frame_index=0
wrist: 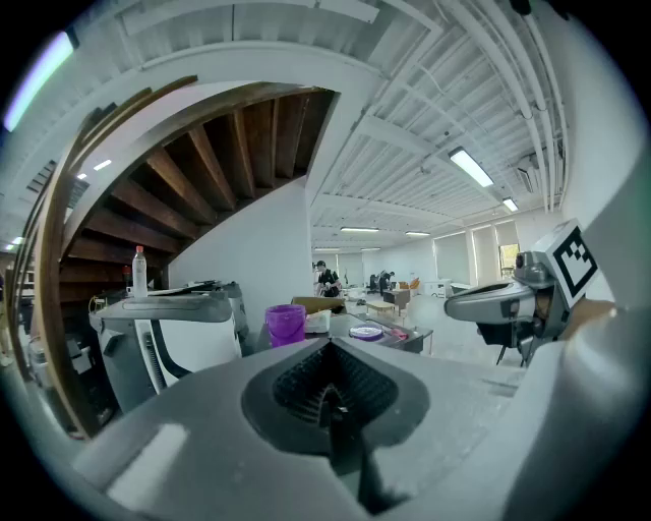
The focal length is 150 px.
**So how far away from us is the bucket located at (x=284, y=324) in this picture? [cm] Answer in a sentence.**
The distance between the lens and the bucket located at (x=284, y=324) is 53 centimeters.

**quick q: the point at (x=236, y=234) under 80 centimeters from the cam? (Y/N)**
N

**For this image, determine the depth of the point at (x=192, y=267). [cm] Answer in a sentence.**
The image puts the point at (x=192, y=267) at a depth of 141 centimeters.

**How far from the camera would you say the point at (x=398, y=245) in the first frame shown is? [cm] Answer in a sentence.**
The depth at the point at (x=398, y=245) in the first frame shown is 537 centimeters.

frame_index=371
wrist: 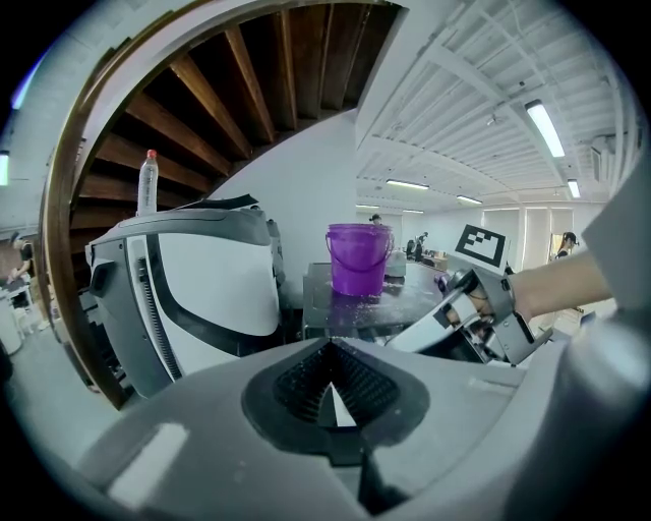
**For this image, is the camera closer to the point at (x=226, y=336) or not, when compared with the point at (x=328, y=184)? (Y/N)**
Y

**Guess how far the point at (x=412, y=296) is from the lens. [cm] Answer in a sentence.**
The image puts the point at (x=412, y=296) at a depth of 34 centimeters.

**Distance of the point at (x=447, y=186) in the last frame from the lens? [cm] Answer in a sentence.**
From the look of it, the point at (x=447, y=186) in the last frame is 326 centimeters from the camera.

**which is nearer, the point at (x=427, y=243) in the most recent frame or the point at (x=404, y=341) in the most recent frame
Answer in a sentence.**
The point at (x=427, y=243) in the most recent frame and the point at (x=404, y=341) in the most recent frame differ in depth, and the closer of them is the point at (x=404, y=341) in the most recent frame.

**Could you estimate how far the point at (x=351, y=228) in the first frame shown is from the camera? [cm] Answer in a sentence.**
The estimated depth of the point at (x=351, y=228) in the first frame shown from the camera is 405 centimeters.

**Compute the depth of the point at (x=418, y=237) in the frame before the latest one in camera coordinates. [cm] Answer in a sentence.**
Seen from the camera, the point at (x=418, y=237) in the frame before the latest one lies at a depth of 495 centimeters.

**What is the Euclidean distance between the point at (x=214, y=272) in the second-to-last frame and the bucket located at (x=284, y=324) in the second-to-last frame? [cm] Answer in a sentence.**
The point at (x=214, y=272) in the second-to-last frame and the bucket located at (x=284, y=324) in the second-to-last frame sit about 148 centimeters from each other.

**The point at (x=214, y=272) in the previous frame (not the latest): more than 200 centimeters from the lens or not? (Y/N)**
N

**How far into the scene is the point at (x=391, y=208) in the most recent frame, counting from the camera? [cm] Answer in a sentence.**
The camera is separated from the point at (x=391, y=208) in the most recent frame by 427 centimeters.

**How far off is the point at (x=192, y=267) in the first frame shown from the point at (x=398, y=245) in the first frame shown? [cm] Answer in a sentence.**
In the real scene, the point at (x=398, y=245) in the first frame shown and the point at (x=192, y=267) in the first frame shown are separated by 576 centimeters, point to point.

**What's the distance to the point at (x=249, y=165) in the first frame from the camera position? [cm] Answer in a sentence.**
The point at (x=249, y=165) in the first frame is at a depth of 120 centimeters.

